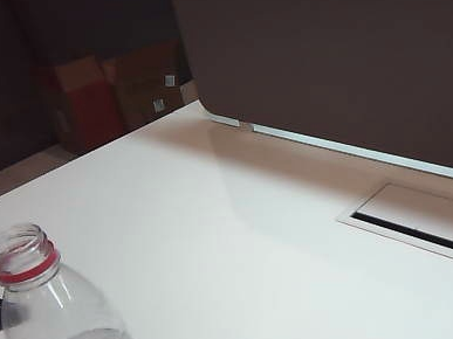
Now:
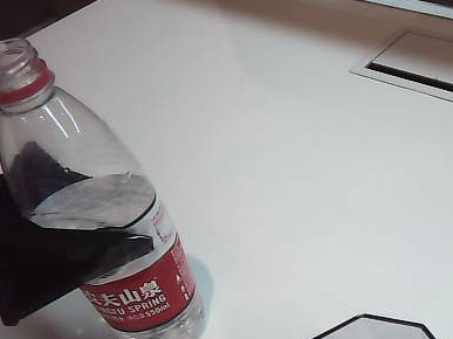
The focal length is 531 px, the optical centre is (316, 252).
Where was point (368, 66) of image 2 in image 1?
[353, 215]
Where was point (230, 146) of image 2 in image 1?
[220, 291]
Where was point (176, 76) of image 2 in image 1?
[171, 221]
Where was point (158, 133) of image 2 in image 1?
[151, 277]
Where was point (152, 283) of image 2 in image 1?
out of view
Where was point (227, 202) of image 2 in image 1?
out of view
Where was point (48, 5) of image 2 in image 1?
[52, 136]
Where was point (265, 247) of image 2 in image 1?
out of view
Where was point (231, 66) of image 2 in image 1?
[224, 212]
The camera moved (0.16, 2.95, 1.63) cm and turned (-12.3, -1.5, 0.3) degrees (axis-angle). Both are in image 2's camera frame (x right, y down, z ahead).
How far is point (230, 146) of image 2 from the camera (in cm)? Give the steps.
In image 1: (220, 291)
Lens distortion: small
With the camera's turn undone = (220, 291) rotated by (12.3, 1.5, -0.3) degrees = (234, 177)
Shift in y = 177 - 146 = 31 px
Pixels from centre = 177 - 252 = -75 px
Depth = (focal length * move down - pixels from centre * move ahead) / shift = (531 * 2.95 - (-75) * 1.63) / 31 = (1566.45 - (-122.25)) / 31 = 1688.7 / 31 = 54.5 cm
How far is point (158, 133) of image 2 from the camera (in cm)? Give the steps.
In image 1: (151, 277)
Lens distortion: small
With the camera's turn undone = (151, 277) rotated by (12.3, 1.5, -0.3) degrees = (164, 163)
Shift in y = 163 - 133 = 30 px
Pixels from centre = 163 - 252 = -89 px
Depth = (focal length * move down - pixels from centre * move ahead) / shift = (531 * 2.95 - (-89) * 1.63) / 30 = (1566.45 - (-145.07)) / 30 = 1711.52 / 30 = 57.1 cm
